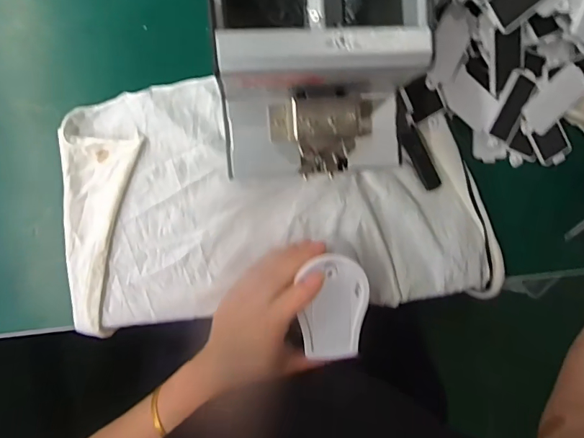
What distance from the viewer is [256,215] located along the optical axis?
394mm

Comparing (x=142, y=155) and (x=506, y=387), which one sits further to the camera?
(x=506, y=387)

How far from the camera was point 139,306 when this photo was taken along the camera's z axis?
390 mm

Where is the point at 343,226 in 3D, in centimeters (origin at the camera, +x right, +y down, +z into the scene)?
(4.7, 0.7, 39.8)

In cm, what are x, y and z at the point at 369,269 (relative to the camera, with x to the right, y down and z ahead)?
(7.2, 4.7, 40.6)

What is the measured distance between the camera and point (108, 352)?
42.95 inches

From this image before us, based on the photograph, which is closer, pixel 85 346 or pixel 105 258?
pixel 105 258

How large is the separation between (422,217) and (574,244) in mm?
162

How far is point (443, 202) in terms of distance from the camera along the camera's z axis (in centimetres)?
40.5

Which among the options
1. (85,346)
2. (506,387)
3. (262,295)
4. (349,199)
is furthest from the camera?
(85,346)

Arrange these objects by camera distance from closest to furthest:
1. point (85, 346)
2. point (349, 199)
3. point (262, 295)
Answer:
1. point (262, 295)
2. point (349, 199)
3. point (85, 346)

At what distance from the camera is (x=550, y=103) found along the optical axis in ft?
1.28

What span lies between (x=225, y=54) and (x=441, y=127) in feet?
0.74

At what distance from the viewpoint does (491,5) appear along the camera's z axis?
342 millimetres

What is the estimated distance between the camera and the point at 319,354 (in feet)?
1.20

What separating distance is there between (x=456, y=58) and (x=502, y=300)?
57.9 centimetres

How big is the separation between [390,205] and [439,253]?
0.215ft

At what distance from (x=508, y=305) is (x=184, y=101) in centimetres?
69.5

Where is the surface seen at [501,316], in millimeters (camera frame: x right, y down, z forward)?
(391, 182, 800)

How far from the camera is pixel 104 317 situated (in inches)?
15.24

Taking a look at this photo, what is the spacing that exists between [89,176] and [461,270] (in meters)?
0.34

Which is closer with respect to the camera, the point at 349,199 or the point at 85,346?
the point at 349,199

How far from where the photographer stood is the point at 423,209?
1.333 ft
